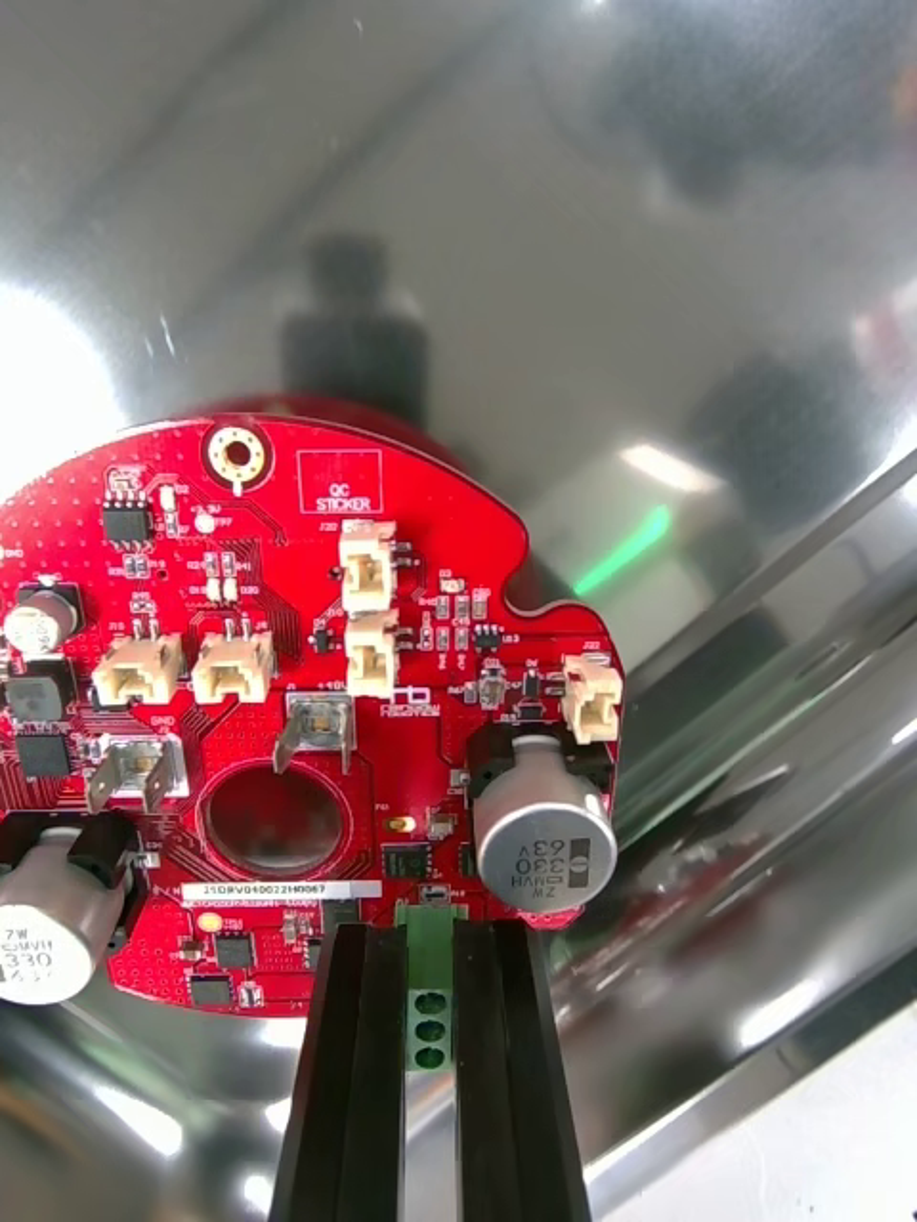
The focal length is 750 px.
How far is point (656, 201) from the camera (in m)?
0.10
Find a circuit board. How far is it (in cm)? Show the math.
Pixel: (287, 680)
Edge pixels: (35, 811), (524, 575)
Span in the image = √((524 − 35)² + (811 − 575)²) = 543 px
Physical span ≈ 7.4 cm
Distance = focal length × physical span ÷ span in the image = 750 × 7.4 ÷ 543 = 10.2 cm
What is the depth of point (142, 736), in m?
0.10
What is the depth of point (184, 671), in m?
0.10
